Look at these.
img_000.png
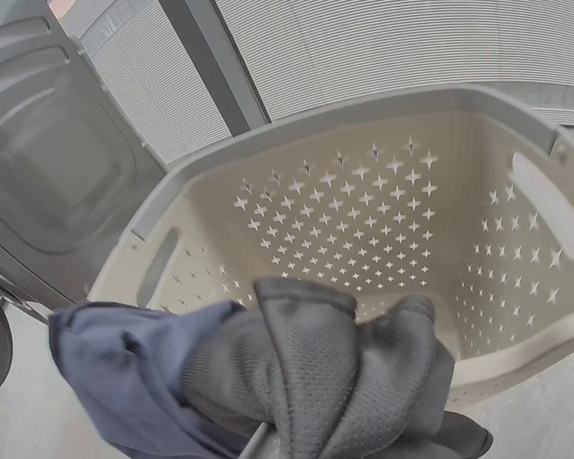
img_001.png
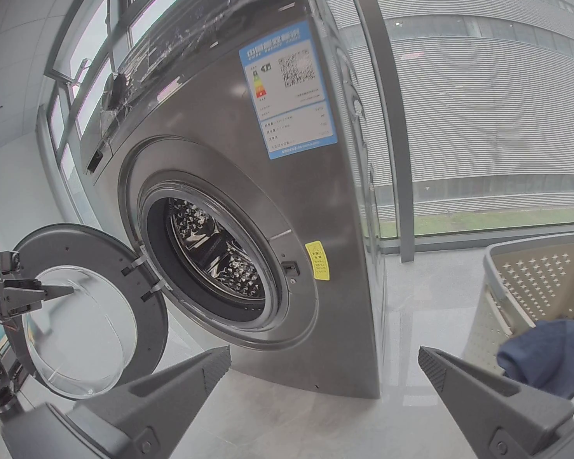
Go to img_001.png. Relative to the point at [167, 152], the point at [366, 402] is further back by 5.4 inches.
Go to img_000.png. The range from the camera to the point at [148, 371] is 3.8 inches.
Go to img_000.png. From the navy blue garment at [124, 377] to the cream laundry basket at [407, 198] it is 12.9 inches.
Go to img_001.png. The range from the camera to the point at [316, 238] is 8.5 inches.
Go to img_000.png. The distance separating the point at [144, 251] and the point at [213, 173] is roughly 4.9 inches.
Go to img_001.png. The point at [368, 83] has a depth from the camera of 26.3 inches.
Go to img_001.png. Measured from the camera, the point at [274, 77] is 6.1 inches away.
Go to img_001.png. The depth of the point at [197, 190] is 10.5 inches.
